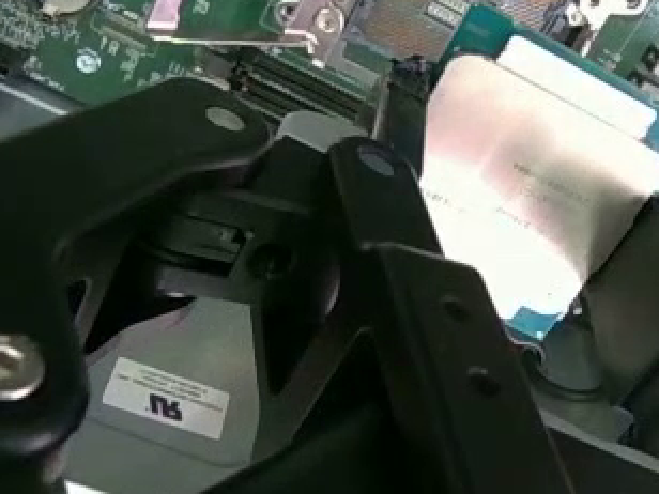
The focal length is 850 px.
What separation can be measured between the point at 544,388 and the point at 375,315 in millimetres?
228

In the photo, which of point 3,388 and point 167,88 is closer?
point 3,388

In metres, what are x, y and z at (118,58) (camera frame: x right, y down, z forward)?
(-0.069, -0.063, 0.292)

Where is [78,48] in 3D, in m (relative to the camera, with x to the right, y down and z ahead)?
(-0.082, -0.066, 0.292)

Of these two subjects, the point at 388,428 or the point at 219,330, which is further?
the point at 219,330

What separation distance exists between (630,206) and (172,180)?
0.088 metres

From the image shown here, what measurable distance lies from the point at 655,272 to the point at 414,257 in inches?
2.54

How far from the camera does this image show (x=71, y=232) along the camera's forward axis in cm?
8.3

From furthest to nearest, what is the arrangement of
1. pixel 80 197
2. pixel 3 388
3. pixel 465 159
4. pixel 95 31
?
pixel 95 31
pixel 465 159
pixel 80 197
pixel 3 388

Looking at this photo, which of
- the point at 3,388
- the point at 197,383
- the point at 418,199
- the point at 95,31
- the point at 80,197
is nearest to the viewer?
the point at 3,388

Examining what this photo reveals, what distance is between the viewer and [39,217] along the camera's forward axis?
0.272 feet

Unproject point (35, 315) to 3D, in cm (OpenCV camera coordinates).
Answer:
(-2.3, 0.5, 7.3)

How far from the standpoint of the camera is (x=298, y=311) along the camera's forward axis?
0.112 meters

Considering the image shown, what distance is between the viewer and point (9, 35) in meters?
0.292

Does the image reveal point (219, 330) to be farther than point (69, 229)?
Yes

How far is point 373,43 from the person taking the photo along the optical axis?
0.895 feet

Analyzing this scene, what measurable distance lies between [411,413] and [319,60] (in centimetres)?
21.7

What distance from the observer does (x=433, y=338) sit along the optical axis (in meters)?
0.082

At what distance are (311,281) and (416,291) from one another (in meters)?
0.026

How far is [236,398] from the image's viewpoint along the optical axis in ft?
0.765

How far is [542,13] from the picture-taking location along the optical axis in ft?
0.852

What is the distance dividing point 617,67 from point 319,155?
0.182 meters

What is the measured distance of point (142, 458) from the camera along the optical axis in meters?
0.206
